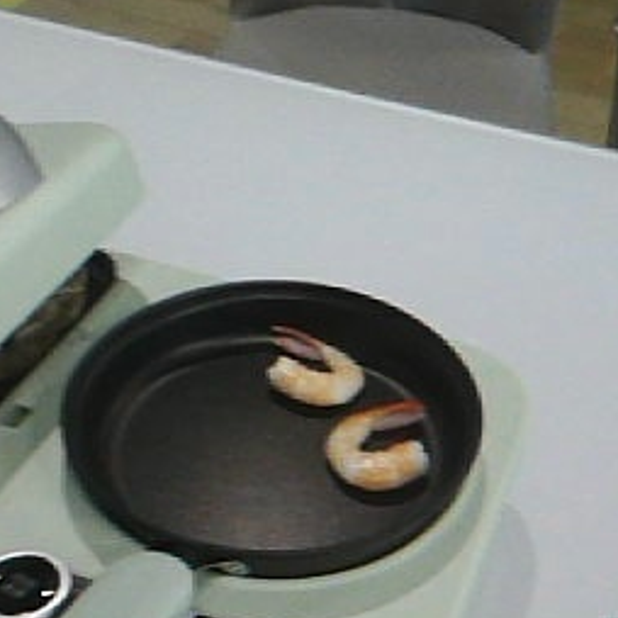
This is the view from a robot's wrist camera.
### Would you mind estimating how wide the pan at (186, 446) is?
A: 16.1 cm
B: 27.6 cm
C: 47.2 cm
A

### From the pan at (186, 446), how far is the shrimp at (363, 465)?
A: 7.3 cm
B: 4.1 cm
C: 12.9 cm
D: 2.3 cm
A

